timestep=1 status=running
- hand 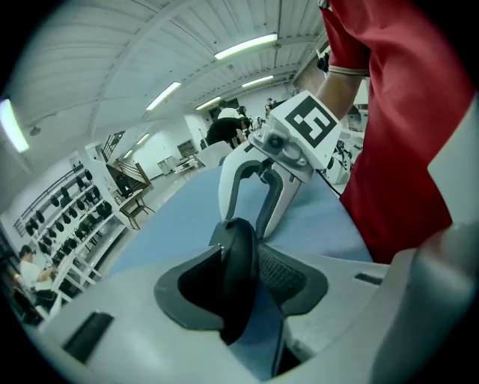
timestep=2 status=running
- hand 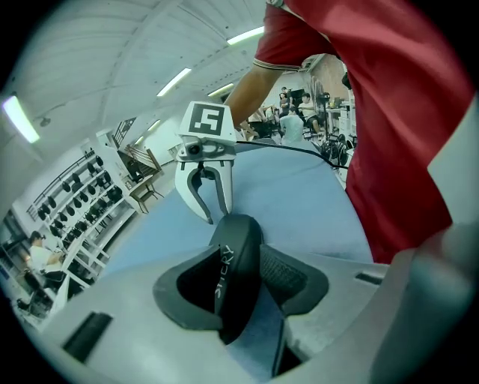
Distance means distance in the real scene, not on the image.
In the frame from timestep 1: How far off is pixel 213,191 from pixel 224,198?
274 millimetres
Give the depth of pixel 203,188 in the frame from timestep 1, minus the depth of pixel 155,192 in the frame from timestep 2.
-1934 millimetres
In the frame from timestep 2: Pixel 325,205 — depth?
172 millimetres
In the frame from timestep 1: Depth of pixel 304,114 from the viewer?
117 millimetres
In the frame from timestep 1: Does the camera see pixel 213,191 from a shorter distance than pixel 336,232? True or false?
False
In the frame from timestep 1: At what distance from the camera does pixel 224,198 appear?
143 millimetres
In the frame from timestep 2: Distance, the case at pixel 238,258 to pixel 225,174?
130 millimetres
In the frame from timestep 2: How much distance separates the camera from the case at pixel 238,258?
100 millimetres
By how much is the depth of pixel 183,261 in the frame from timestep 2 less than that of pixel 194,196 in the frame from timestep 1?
358 millimetres
